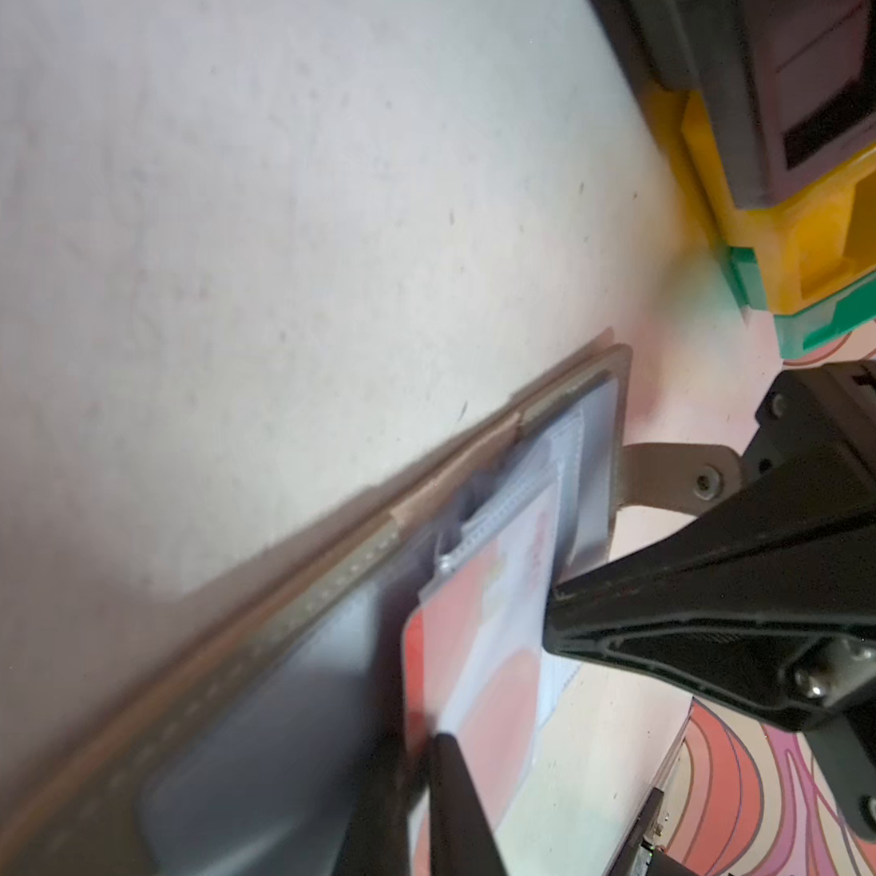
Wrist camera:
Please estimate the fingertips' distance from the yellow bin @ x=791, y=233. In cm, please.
Approx. 16.4 cm

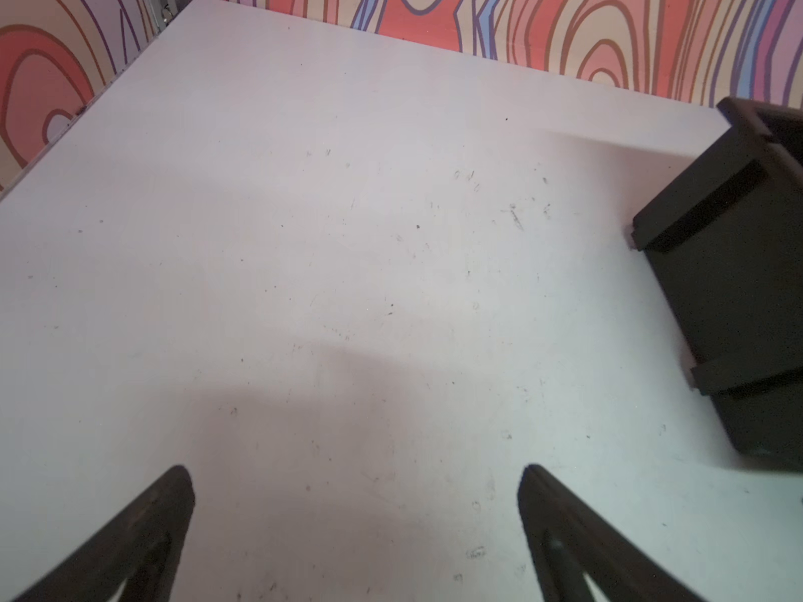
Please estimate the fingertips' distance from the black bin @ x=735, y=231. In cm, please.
Approx. 23.1 cm

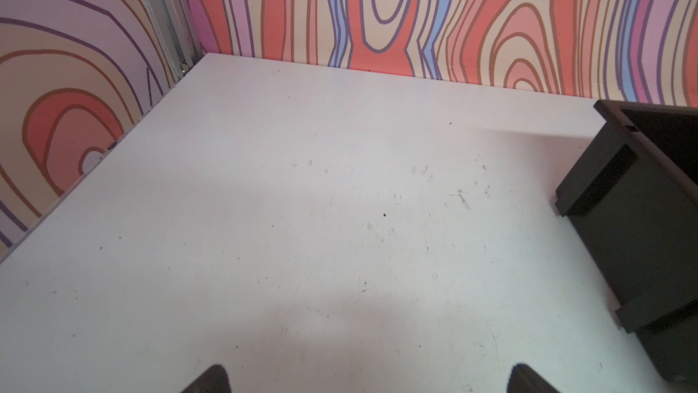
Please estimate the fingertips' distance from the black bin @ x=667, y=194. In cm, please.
Approx. 19.5 cm

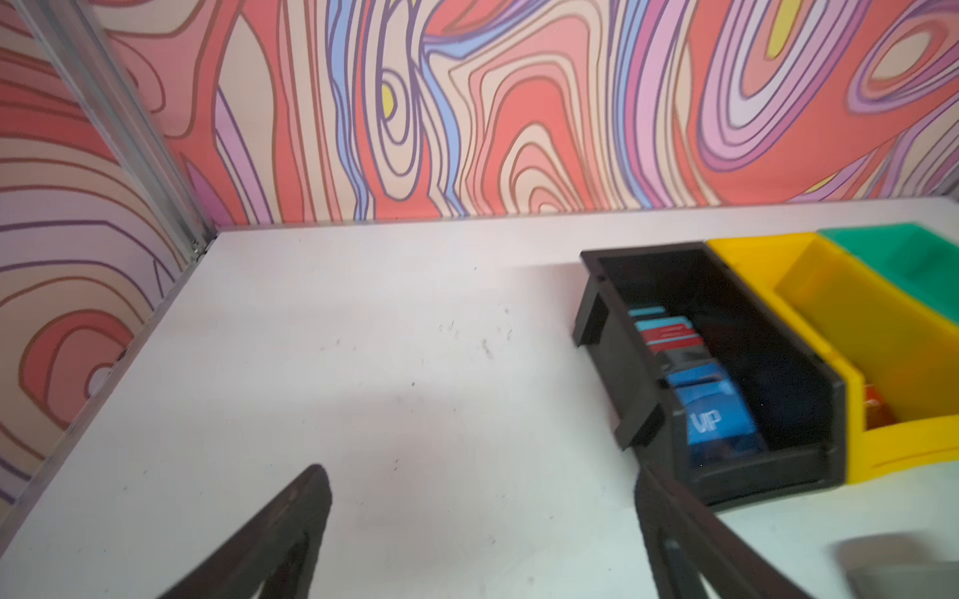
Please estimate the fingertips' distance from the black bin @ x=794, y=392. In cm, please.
Approx. 25.5 cm

